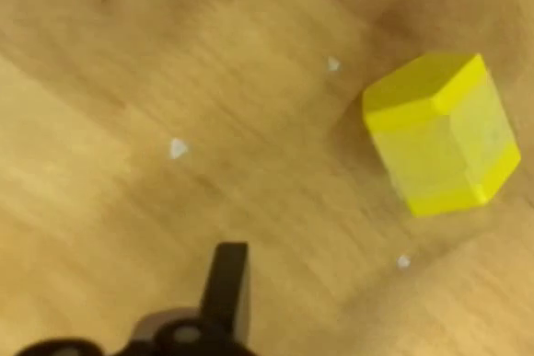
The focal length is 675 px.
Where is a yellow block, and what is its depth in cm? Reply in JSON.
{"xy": [441, 142], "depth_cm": 19.8}
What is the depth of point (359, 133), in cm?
23.2
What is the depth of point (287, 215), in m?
0.238
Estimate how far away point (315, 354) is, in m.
0.265
